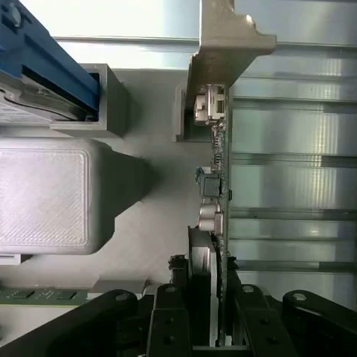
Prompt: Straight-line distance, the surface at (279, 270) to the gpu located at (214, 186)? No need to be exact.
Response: Roughly 122mm.

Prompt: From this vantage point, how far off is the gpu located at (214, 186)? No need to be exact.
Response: Roughly 131mm.

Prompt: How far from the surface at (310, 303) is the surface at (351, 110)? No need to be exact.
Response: Roughly 164mm.

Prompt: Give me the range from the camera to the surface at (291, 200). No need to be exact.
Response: Roughly 212mm.

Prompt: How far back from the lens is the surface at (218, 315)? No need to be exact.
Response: Roughly 117mm.

